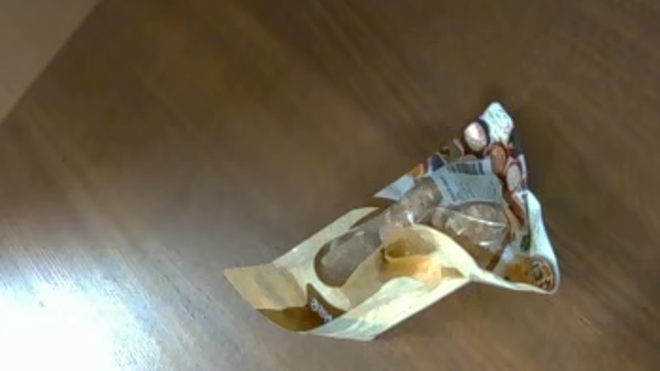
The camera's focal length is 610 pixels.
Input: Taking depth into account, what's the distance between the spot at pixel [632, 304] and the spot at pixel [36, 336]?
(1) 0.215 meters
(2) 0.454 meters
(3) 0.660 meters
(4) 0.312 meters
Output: 2
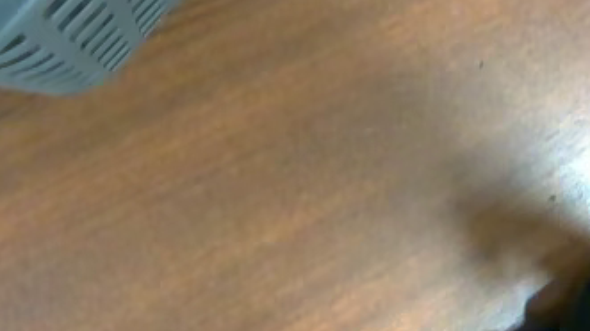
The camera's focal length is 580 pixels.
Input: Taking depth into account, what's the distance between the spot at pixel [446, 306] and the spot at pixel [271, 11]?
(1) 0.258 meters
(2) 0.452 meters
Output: 1
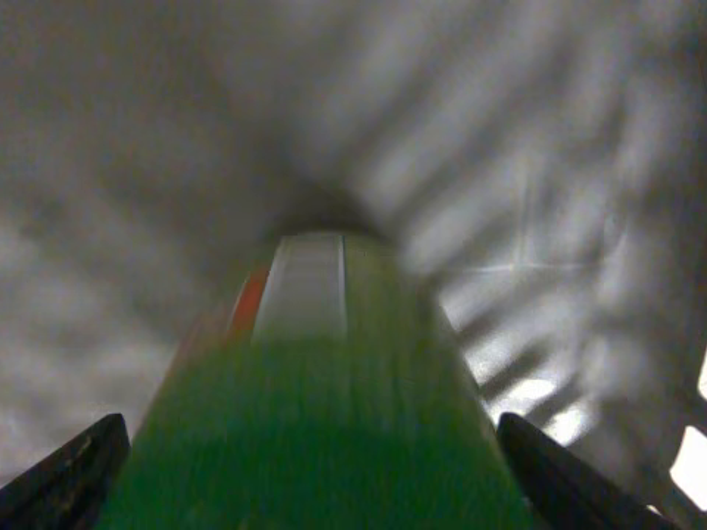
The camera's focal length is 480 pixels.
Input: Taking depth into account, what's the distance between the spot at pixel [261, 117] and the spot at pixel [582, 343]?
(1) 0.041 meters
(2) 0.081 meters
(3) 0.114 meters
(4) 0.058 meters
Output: 3
